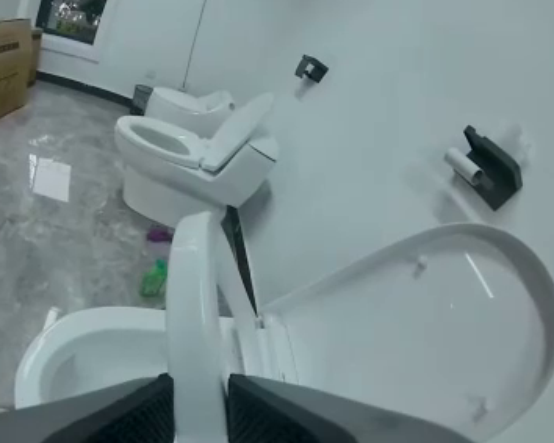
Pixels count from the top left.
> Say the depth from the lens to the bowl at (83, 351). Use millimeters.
Estimated at 313 millimeters.
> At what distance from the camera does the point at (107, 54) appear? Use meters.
Estimated at 1.743 meters.
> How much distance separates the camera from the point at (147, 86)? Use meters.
Maybe 2.018 meters.
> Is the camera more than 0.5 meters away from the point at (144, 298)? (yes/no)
yes
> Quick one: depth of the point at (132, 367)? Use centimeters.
Roughly 42.5 centimeters from the viewpoint.
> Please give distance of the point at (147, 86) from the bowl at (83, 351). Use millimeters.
Approximately 2506 millimeters.
